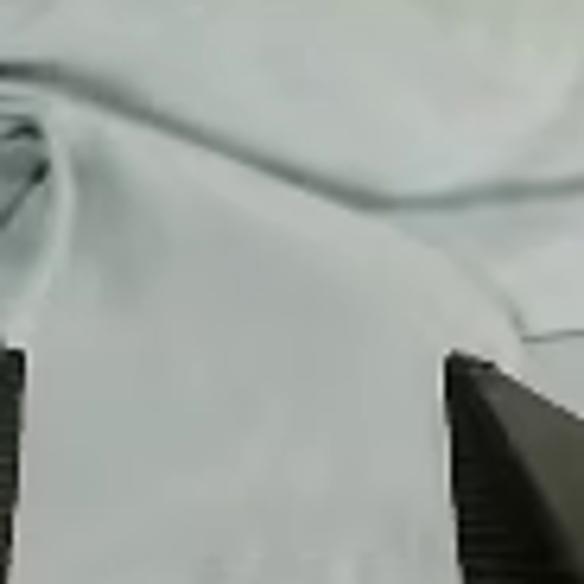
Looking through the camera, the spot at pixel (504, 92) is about 0.428 metres away.
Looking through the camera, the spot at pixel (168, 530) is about 0.411 metres away.
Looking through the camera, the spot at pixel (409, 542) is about 0.460 metres away.
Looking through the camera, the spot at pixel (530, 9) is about 0.423 metres away.
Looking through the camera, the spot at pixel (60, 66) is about 0.350 metres away.
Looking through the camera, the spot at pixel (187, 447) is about 0.407 metres away.
